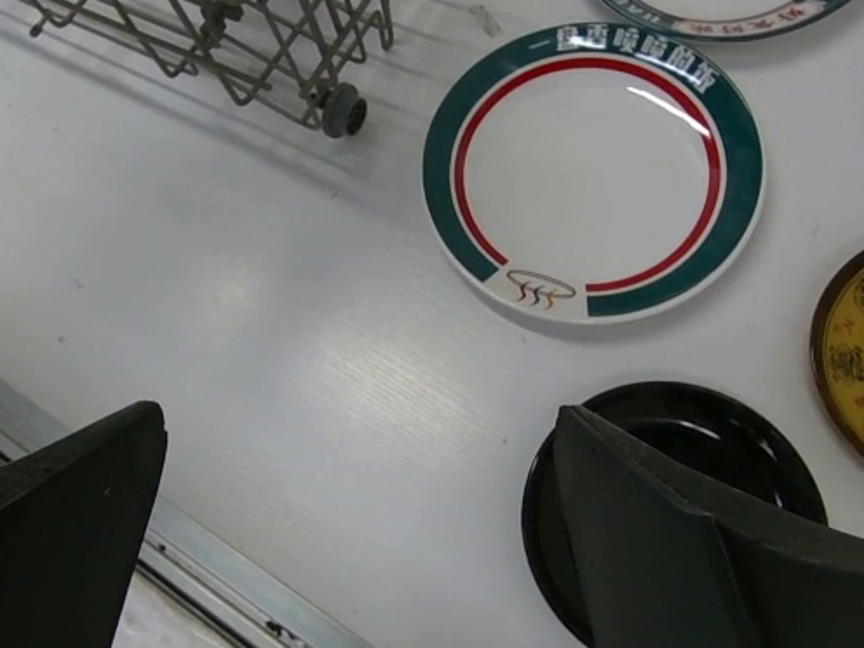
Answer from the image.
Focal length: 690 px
### Would the dish rack located at (272, 14) get closer to the centre if the camera's view shifted left?
yes

### Which side of the frame should the arm head for if it wants to avoid the dish rack located at (272, 14): left or right?
right

### A hand reaching in from which edge of the photo is more likely to knock the black plate located at (706, 431), left or right?
right

